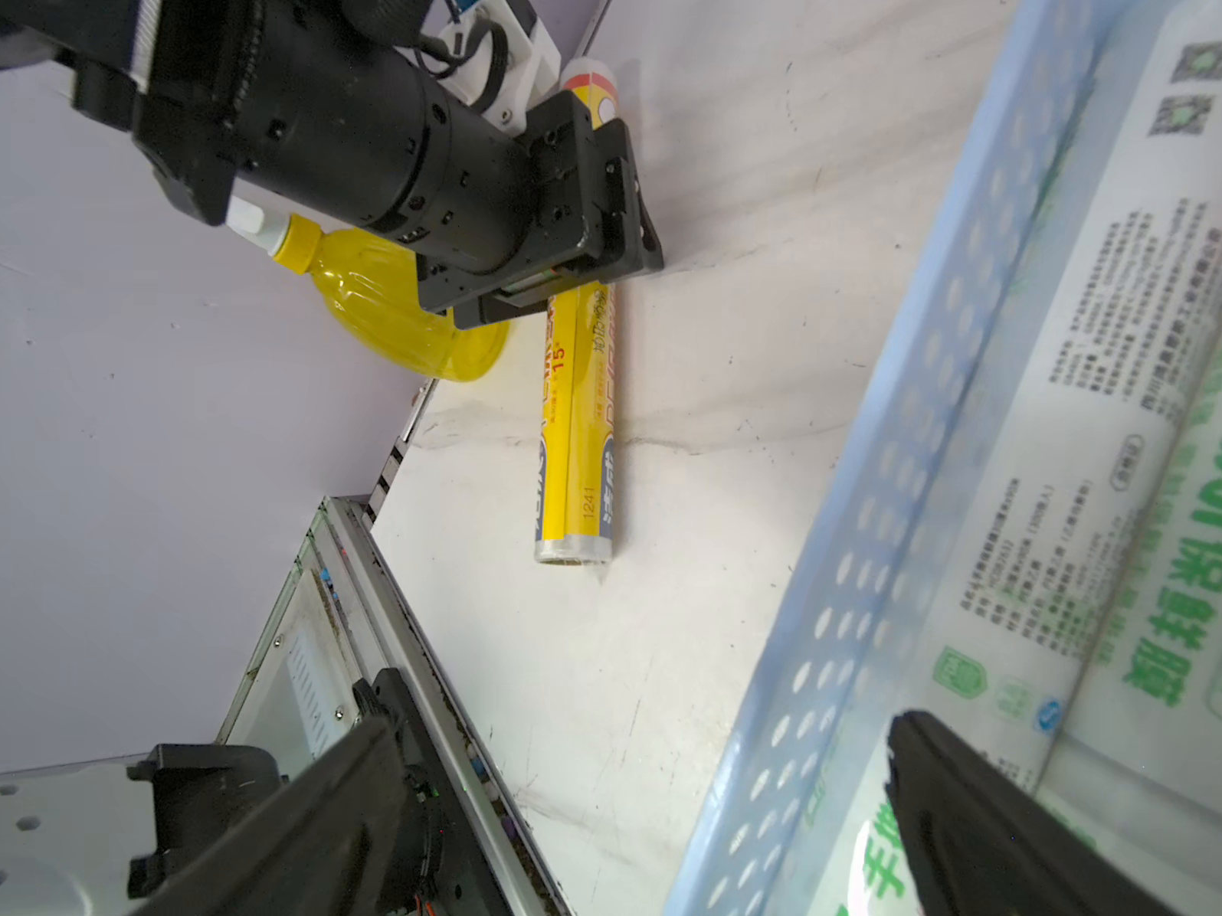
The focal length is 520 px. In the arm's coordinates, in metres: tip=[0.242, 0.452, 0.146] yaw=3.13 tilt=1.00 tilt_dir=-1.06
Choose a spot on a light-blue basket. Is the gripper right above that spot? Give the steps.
Light-blue basket: at (814, 716)
Where the gripper would land: (756, 721)
Gap right in the picture ≈ 0.003 m
Gap up in the picture ≈ -0.001 m
Picture right, in the arm's axes = (cos(yaw), sin(yaw)) = (cos(3.13), sin(3.13)) = (-1.000, 0.012)
Picture up, in the arm's axes = (-sin(yaw), cos(yaw)) = (-0.012, -1.000)
Move = gap right × picture right + gap up × picture up = 0.003 × (-1.000, 0.012) + (-0.001) × (-0.012, -1.000) = (-0.003, 0.001) m
Goal = tip + move = (0.242, 0.452) + (-0.003, 0.001) = (0.239, 0.453) m
Length of the move = √((-0.003)² + 0.001²) = 0.003 m
Lined up (within 0.02 m)? 0.003 < 0.02, so yes
